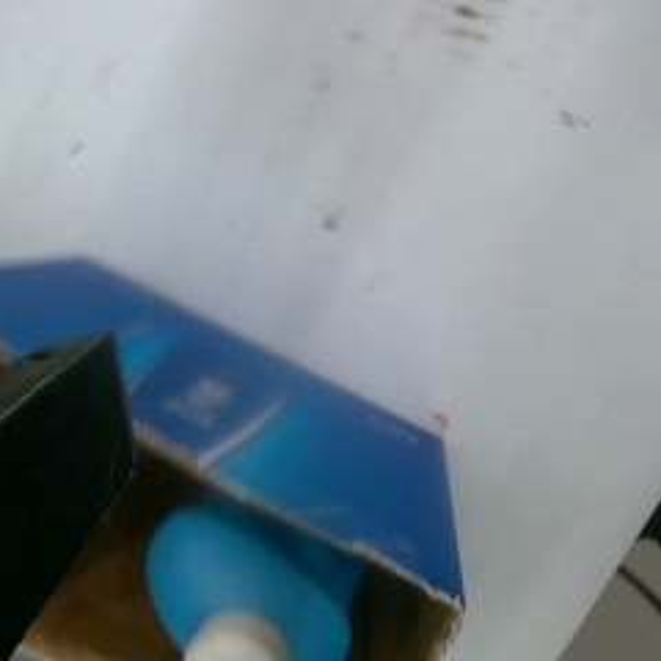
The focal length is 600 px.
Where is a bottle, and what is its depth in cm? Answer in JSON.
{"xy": [252, 585], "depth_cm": 20.6}
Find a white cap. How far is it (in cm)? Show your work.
Pixel: (240, 637)
Edges: (196, 636), (279, 636)
Span in pixels = 279 − 196 = 83 px
Physical span ≈ 2.7 cm
Depth = focal length × physical span / span in pixels = 600 × 2.7 / 83 = 19.5 cm
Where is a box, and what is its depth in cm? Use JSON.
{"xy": [252, 433], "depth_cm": 24.8}
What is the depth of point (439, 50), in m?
0.326
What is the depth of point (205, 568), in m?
0.210
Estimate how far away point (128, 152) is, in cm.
34.7
